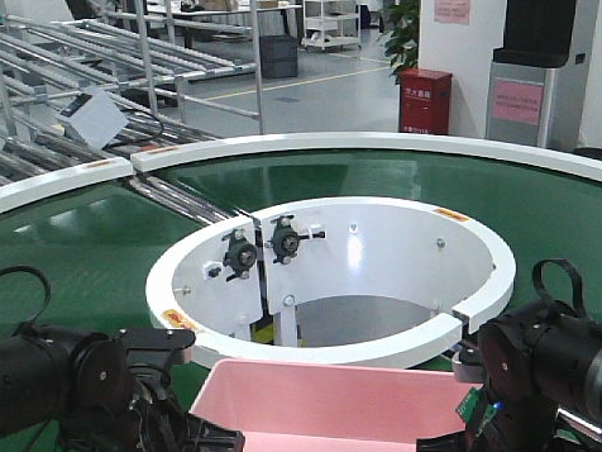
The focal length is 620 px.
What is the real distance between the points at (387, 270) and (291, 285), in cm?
21.7
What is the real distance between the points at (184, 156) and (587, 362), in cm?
152.0
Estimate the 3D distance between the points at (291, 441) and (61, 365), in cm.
39.4
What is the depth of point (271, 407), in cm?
73.7
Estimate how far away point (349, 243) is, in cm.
138.7
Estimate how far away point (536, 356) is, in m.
0.400
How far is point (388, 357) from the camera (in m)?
0.843
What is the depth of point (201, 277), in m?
1.161
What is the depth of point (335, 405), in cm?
72.6
